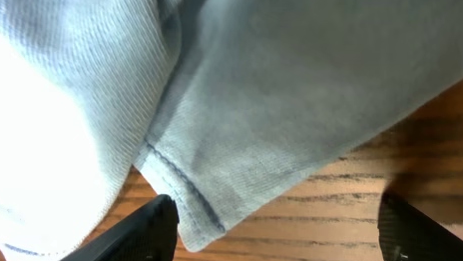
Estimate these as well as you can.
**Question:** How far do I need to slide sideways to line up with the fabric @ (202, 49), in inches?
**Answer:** 0.8 inches to the left

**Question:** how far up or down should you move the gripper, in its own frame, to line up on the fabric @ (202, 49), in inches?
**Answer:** 1.8 inches up

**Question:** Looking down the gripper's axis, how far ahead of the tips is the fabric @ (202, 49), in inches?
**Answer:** around 0.6 inches

